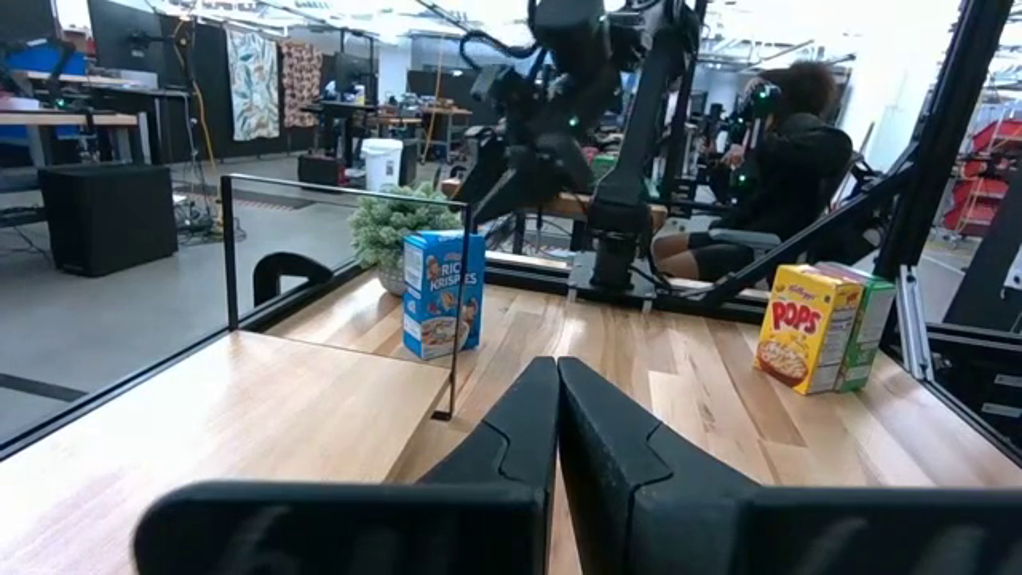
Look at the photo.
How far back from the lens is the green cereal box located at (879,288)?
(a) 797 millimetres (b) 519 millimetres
(b) 519 millimetres

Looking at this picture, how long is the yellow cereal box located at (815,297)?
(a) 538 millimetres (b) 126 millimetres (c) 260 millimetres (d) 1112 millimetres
(b) 126 millimetres

